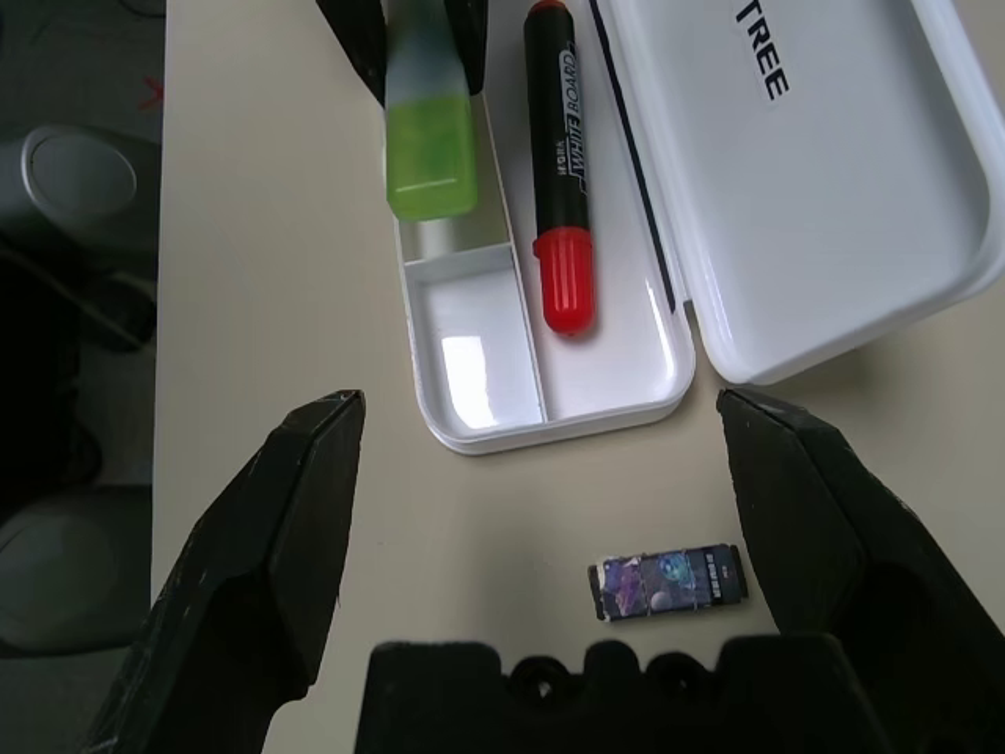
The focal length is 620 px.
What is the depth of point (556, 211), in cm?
19.5
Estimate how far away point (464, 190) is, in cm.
17.3
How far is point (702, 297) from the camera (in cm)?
18.1
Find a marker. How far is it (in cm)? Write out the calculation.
Location: (562, 247)
Edge pixels: (534, 169), (584, 166)
Apparent size = √((584 − 534)² + (169 − 166)²) = 50 px
Actual size ≈ 1.6 cm
Distance from the camera = focal length × actual size ÷ apparent size = 620 × 1.6 ÷ 50 = 19.8 cm
